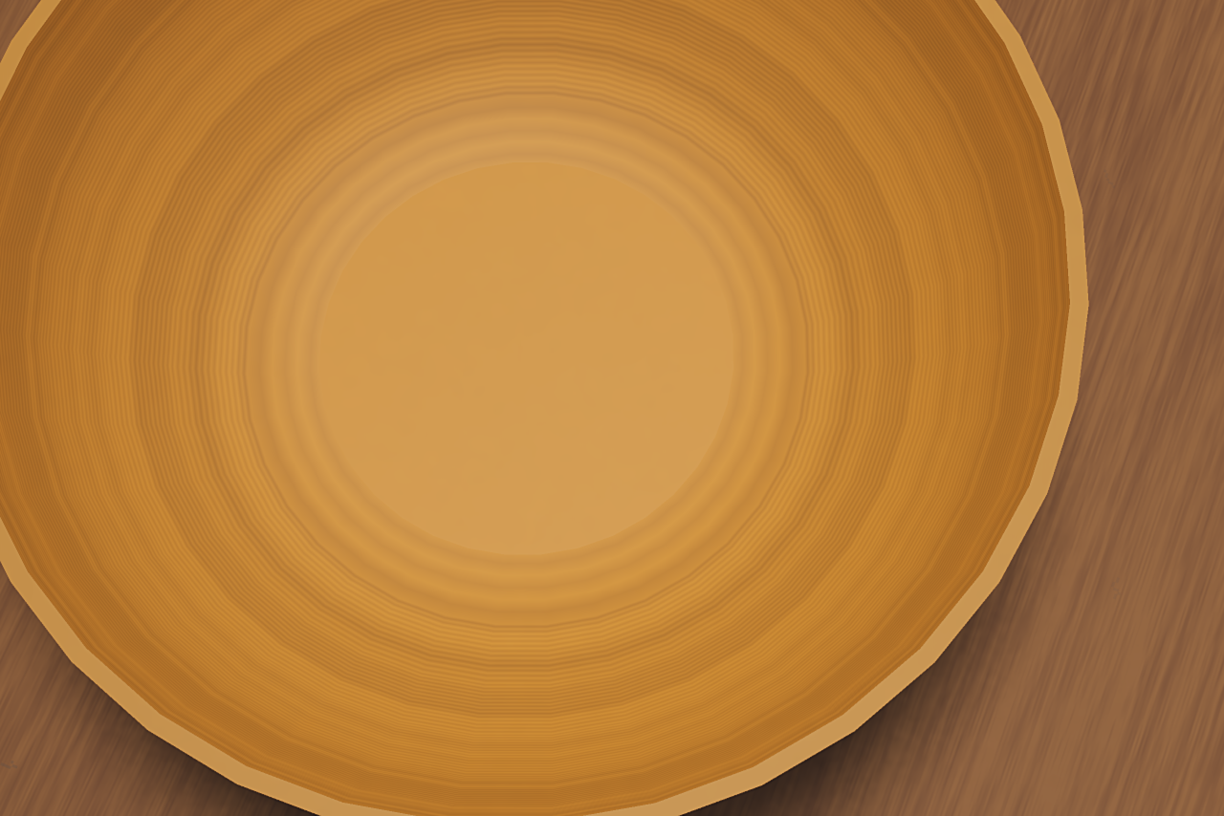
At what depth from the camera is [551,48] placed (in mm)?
401

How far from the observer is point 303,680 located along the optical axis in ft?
1.163

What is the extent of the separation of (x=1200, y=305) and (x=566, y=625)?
0.440 feet

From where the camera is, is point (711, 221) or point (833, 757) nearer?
point (833, 757)

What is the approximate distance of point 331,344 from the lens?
391mm

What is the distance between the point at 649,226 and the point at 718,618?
0.078 meters

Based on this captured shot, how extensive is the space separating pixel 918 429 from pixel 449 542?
8.6 cm

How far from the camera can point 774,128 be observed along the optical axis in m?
0.393

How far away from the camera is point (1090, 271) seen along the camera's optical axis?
1.302ft

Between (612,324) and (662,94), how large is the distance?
4.6cm

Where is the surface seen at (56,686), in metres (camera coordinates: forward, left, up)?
(0.377, 0.100, -0.050)

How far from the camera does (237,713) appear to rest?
0.339 m

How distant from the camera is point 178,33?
14.98 inches

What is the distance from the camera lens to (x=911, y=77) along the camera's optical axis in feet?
1.229

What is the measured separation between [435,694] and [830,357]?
0.095 m

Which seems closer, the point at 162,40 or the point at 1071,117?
the point at 162,40

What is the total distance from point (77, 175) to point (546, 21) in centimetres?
9.3

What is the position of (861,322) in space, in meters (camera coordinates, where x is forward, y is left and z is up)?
(0.382, -0.045, 0.016)

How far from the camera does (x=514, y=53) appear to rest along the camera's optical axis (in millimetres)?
401

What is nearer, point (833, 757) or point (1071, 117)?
point (833, 757)

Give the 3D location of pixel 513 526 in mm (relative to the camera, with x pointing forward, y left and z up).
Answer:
(380, 18, -21)
